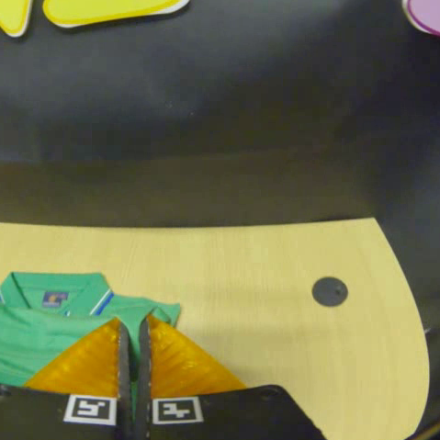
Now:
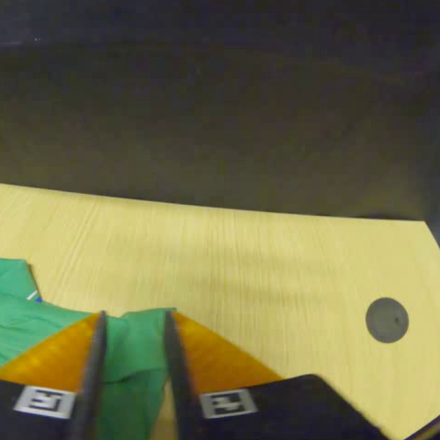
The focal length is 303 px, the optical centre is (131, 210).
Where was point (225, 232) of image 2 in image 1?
[218, 244]
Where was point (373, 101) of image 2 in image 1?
[302, 153]
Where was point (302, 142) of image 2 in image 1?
[258, 185]
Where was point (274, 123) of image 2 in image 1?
[237, 177]
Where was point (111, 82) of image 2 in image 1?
[137, 166]
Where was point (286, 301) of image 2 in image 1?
[256, 282]
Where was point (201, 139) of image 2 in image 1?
[195, 191]
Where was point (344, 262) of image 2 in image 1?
[298, 255]
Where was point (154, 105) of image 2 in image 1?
[165, 176]
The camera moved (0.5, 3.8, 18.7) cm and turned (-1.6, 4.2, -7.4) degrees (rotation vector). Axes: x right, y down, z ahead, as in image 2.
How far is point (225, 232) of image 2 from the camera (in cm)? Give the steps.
Match in image 1: (218, 244)
Lens distortion: too large to triangulate
Estimated depth ≈ 27.3 cm
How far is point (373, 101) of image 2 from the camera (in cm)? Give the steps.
Match in image 1: (302, 153)
Lens distortion: too large to triangulate
Estimated depth ≈ 18.2 cm
